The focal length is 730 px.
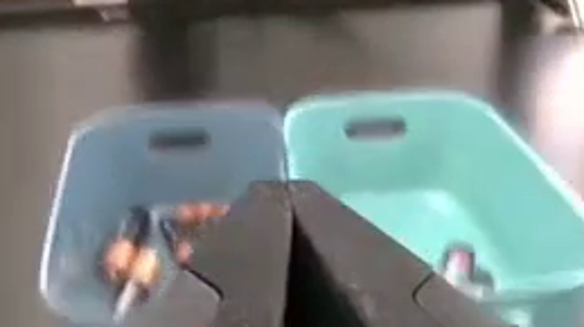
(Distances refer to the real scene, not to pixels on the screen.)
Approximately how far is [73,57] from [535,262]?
43.9 centimetres

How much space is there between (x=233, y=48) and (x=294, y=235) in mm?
581

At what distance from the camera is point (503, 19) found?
701mm

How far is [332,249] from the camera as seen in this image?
8.2 centimetres

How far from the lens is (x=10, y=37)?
0.691 m

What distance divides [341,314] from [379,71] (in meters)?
0.536

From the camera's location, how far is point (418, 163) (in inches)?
16.96

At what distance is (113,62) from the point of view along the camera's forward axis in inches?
24.78

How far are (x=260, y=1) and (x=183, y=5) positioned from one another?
7.6cm

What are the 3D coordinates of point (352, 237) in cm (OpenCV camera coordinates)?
(0.7, 0.8, 8.5)

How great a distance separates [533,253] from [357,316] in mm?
323

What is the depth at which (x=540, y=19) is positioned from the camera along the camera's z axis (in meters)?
0.700

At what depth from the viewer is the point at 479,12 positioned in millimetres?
715

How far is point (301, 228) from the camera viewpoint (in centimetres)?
8.8

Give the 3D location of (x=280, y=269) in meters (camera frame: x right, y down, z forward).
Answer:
(-0.001, 0.011, 0.077)

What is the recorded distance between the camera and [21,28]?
706 mm

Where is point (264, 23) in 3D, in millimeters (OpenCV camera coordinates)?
(-28, -137, 704)
